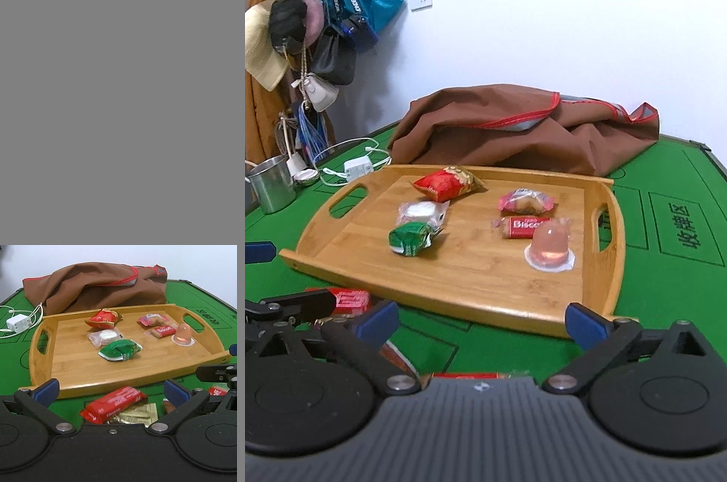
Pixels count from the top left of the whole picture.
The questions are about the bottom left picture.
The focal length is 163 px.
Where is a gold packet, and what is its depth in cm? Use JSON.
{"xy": [140, 414], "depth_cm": 18.3}
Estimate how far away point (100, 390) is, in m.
0.21
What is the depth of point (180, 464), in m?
0.04
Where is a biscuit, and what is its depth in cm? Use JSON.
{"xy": [164, 330], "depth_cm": 33.7}
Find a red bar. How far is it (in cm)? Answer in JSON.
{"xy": [113, 404], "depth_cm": 17.6}
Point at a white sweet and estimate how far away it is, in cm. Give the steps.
Pixel: (105, 338)
Endpoints: (91, 342), (118, 330)
Span in pixels = √((118 - 91)² + (342 - 330)²) = 30 px
Actual span ≈ 6.0 cm
Depth = focal length · actual span / span in pixels = 163 · 6.0 / 30 = 32.6 cm
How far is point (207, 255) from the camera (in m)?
0.80
